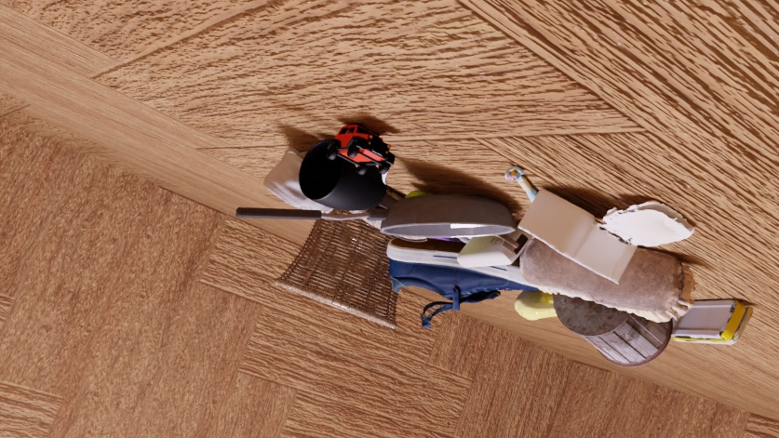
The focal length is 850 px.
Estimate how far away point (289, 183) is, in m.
1.217
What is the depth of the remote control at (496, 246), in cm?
124.2
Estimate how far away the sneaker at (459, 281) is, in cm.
140.4
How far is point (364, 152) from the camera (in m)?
0.959
